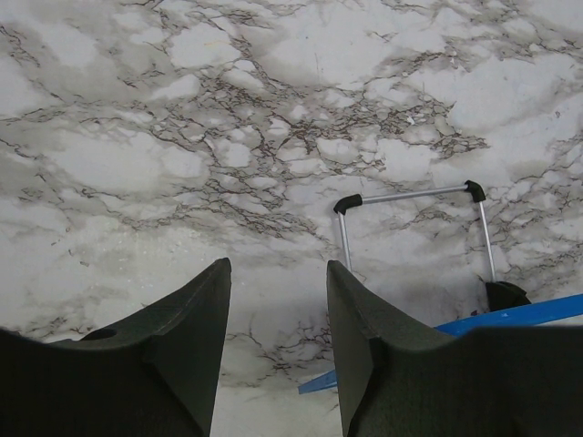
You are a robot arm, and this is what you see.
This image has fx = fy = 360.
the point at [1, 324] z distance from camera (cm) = 24.8
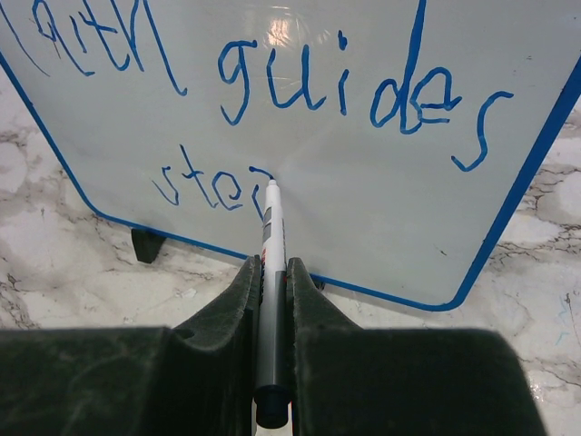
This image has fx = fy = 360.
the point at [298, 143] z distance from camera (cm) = 17.8
